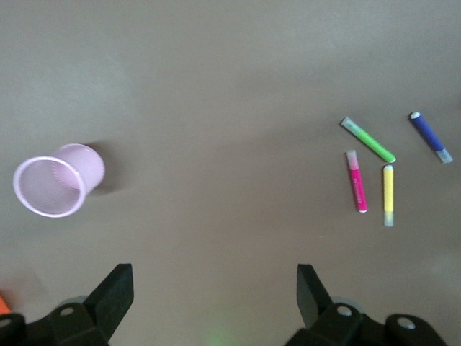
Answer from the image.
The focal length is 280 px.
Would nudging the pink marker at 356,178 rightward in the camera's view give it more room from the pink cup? Yes
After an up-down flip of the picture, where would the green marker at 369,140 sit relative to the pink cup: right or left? Right
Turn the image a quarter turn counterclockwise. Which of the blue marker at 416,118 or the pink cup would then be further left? The blue marker
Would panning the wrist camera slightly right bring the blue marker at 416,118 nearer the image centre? Yes
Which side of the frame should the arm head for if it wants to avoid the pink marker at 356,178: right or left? Left
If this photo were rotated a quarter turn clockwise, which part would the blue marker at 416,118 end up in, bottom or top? Bottom
